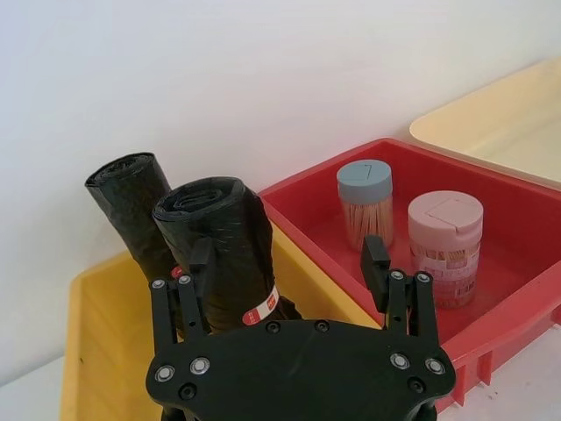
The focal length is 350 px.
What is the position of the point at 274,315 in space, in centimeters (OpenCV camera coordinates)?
(-0.3, 6.1, 20.3)

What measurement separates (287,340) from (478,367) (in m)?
0.162

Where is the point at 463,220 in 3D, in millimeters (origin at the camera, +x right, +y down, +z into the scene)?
(120, 6, 225)

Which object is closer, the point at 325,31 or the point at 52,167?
the point at 52,167

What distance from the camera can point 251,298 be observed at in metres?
0.187

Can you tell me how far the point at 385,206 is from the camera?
0.305 meters

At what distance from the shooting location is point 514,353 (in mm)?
233

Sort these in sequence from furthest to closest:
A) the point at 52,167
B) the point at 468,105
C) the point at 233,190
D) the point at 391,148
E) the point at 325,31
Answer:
the point at 468,105 > the point at 391,148 > the point at 325,31 > the point at 52,167 > the point at 233,190

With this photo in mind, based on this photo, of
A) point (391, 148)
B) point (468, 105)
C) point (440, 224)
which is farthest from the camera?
point (468, 105)

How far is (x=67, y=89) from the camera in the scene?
0.252 metres

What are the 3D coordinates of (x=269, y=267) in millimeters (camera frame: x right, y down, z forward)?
(-6, 31, 193)

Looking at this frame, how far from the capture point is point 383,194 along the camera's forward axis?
29.7 cm

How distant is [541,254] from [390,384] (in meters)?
0.249

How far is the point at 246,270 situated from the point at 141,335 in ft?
0.669

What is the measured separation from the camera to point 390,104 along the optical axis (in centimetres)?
40.2

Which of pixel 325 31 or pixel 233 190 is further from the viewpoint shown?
pixel 325 31

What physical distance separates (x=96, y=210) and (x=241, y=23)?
8.06 inches

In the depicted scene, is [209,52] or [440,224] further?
[209,52]

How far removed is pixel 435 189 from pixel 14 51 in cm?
36.8

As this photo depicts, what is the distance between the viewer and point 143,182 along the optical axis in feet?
0.750

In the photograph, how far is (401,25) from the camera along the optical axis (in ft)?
1.213

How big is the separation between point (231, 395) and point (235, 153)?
0.263 m

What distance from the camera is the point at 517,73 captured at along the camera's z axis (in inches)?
18.44
